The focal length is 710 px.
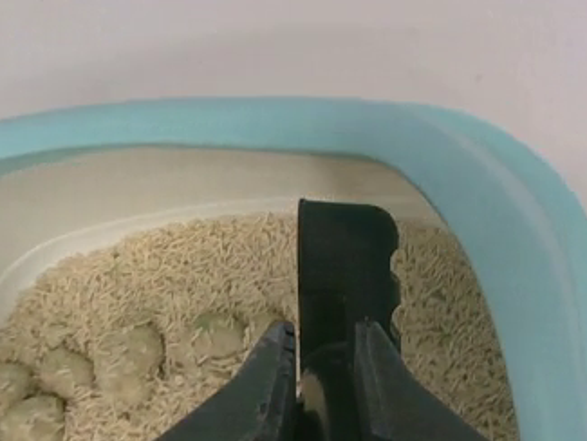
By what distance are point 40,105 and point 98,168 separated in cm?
12.5

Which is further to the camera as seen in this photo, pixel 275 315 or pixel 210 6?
pixel 210 6

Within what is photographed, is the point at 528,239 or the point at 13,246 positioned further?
the point at 13,246

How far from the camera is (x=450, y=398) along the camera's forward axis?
0.315 meters

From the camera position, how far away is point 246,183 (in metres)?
0.335

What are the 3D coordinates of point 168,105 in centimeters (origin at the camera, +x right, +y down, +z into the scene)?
(-3.7, -3.4, 21.2)

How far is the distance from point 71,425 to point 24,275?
0.085m

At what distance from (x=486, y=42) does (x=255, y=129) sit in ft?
0.641

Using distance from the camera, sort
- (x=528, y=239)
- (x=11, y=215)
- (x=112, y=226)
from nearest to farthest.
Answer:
1. (x=528, y=239)
2. (x=11, y=215)
3. (x=112, y=226)

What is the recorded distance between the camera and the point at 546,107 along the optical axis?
0.341 m

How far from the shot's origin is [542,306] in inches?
6.73

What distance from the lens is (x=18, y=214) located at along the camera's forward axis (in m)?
0.340

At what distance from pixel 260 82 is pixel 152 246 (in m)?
0.104

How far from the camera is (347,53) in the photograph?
372 mm

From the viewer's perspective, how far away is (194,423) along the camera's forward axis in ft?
0.300

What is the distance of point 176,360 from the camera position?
0.356 meters

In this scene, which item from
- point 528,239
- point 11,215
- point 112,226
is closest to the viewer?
point 528,239

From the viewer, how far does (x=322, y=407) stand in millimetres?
118

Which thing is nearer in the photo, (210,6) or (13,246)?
(13,246)

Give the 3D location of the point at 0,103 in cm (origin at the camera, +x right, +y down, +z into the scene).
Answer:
(-16.9, -6.7, 41.9)

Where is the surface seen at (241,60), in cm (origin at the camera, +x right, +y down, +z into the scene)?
(-2.8, -8.6, 38.6)

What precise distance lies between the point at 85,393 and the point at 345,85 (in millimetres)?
205

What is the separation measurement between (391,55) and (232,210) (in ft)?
0.377
